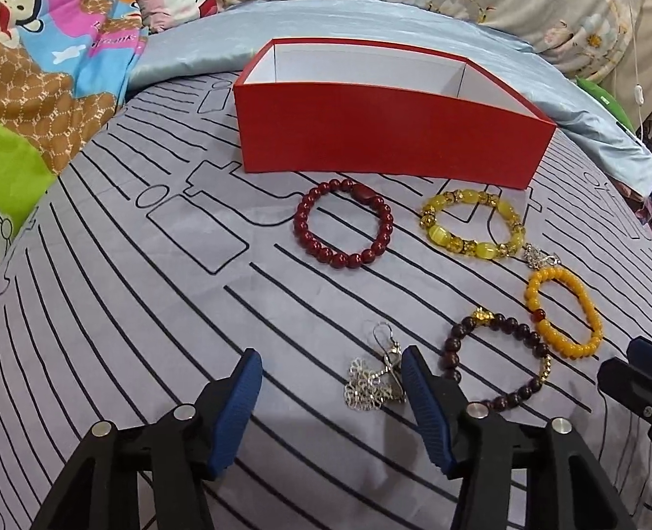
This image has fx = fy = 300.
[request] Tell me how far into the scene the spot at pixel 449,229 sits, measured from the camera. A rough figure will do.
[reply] 18 cm
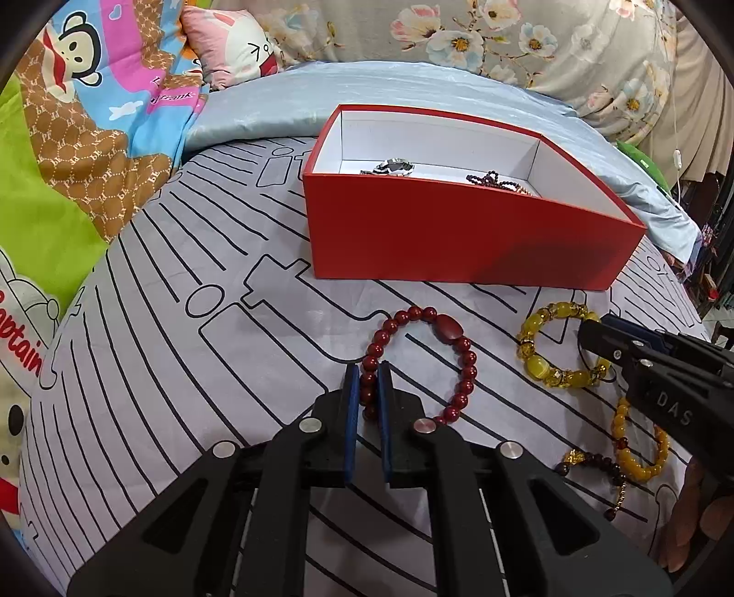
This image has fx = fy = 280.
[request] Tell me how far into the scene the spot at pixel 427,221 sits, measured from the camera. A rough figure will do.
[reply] 13 cm
